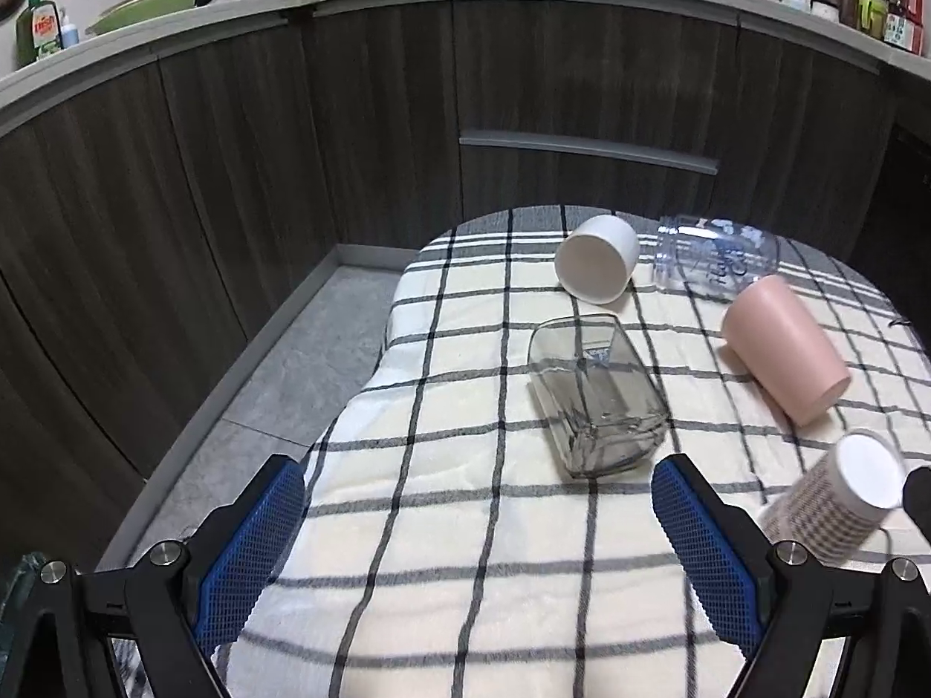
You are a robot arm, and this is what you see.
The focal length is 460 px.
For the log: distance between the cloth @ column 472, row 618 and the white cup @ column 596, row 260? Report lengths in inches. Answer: 11.6
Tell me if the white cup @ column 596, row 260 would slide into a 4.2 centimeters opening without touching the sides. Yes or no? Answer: no
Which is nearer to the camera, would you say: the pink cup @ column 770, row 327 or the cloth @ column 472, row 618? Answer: cloth
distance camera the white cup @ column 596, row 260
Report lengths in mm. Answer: 381
